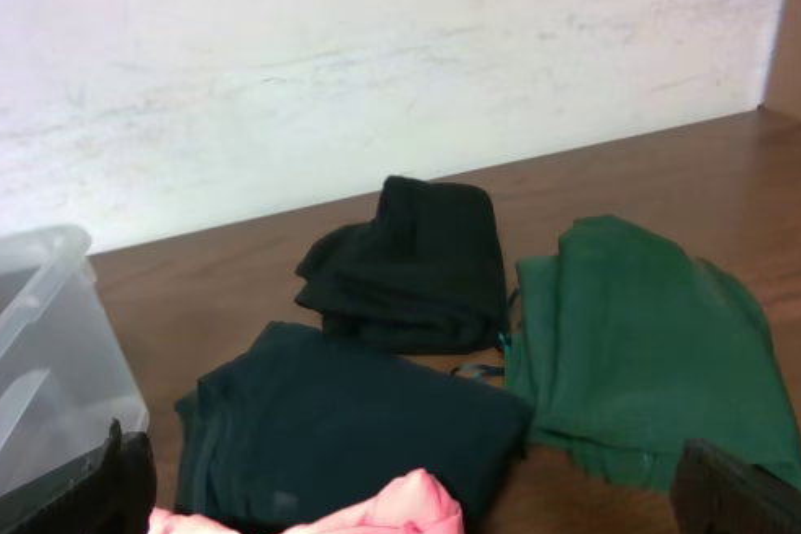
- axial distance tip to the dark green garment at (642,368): 150mm
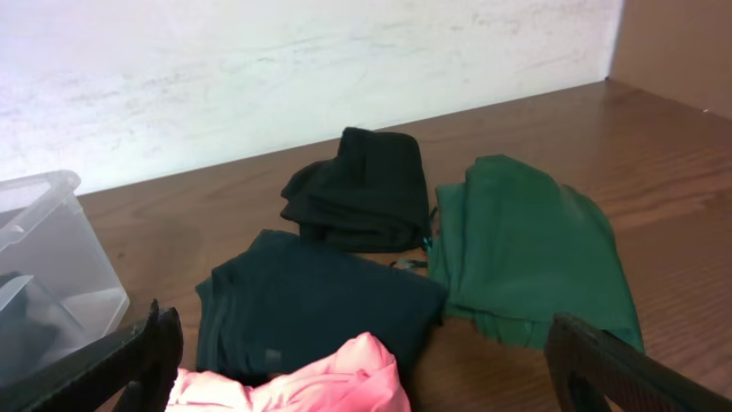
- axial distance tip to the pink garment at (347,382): 74mm
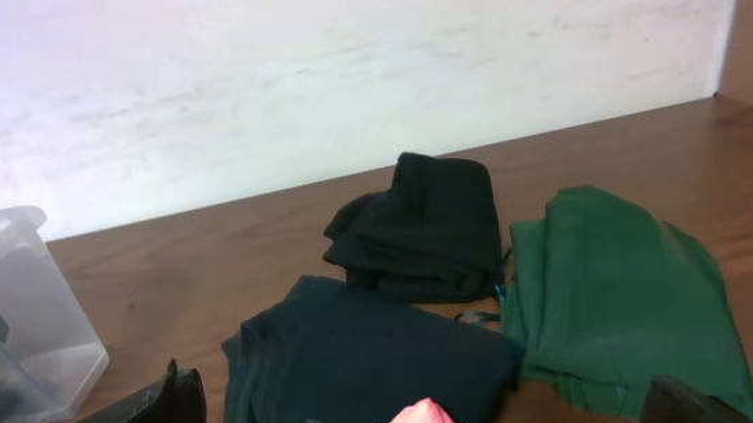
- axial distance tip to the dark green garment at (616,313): 151mm
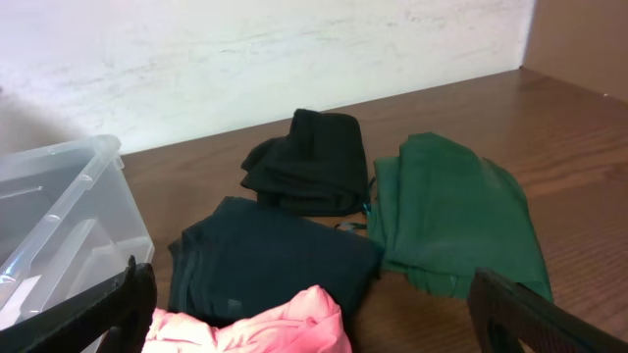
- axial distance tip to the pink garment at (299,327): 75mm
